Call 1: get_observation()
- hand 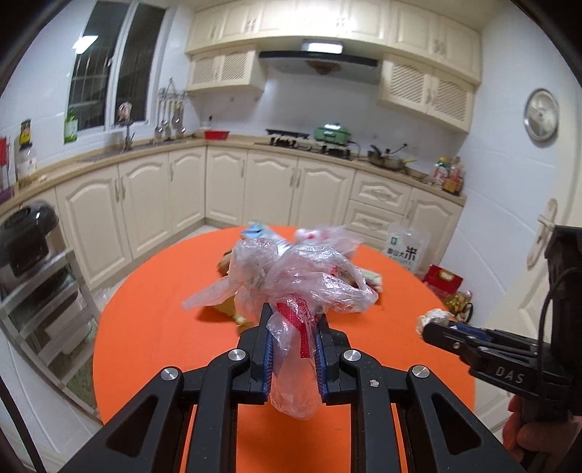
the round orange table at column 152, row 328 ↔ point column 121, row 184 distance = 114.1 cm.
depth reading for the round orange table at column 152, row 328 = 21.1 cm.
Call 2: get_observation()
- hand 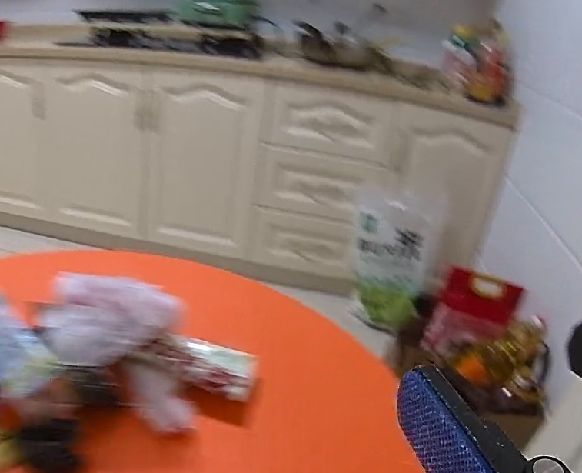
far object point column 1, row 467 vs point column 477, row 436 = Point column 1, row 467.
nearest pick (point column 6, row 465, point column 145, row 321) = Point column 6, row 465.
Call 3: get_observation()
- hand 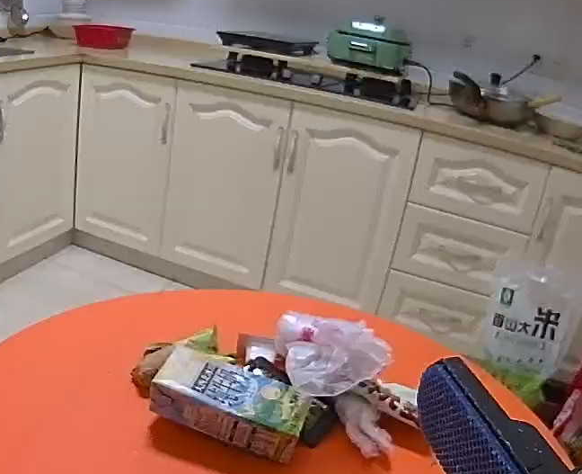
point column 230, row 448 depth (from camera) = 32.1 cm.
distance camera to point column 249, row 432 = 31.3 cm.
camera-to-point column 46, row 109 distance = 161.1 cm.
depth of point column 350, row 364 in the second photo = 37.8 cm.
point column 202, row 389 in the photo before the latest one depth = 33.3 cm.
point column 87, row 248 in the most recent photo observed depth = 191.7 cm.
